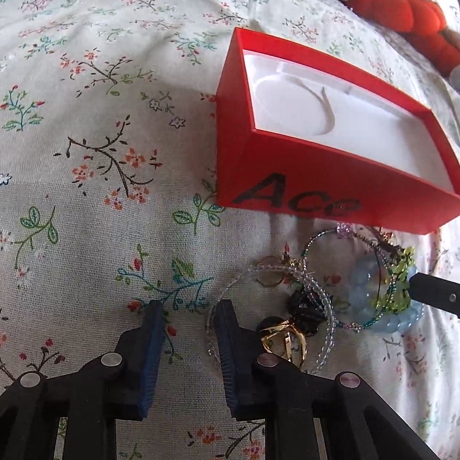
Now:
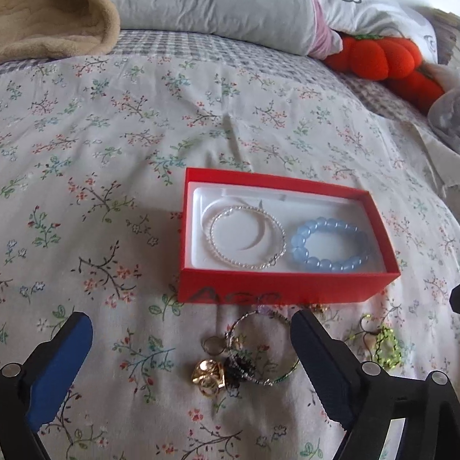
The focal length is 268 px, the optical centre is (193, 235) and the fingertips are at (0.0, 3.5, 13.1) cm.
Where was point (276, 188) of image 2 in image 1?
[341, 77]
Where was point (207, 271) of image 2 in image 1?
[287, 138]
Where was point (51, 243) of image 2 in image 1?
[29, 125]
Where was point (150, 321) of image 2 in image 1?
[175, 235]
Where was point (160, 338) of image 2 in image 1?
[189, 262]
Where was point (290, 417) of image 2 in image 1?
[367, 376]
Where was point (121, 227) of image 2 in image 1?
[133, 101]
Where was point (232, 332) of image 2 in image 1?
[292, 255]
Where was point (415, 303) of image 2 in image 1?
[458, 251]
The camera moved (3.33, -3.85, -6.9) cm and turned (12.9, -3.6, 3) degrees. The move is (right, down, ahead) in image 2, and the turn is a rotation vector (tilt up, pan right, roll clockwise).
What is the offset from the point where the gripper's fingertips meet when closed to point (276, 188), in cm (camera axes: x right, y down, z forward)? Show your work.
Same point in image 1: (341, 77)
Lens distortion: too large to triangulate
Depth by eye ≈ 22.5 cm
Right of the camera ≈ 7.3 cm
Down from the camera ≈ -4.2 cm
From the fingertips = (right, down, depth) - fingertips = (7.3, -4.2, 22.5) - (0.0, 3.5, 13.1) = (7.3, -7.7, 9.4) cm
Between the fingers? no
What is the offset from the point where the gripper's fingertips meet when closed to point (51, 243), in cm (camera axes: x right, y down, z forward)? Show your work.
Same point in image 1: (29, 125)
Lens distortion: too large to triangulate
Depth by eye ≈ 21.9 cm
Right of the camera ≈ -12.8 cm
Down from the camera ≈ 0.7 cm
From the fingertips = (right, down, depth) - fingertips = (-12.8, 0.7, 21.9) - (0.0, 3.5, 13.1) = (-12.8, -2.8, 8.8) cm
Between the fingers? no
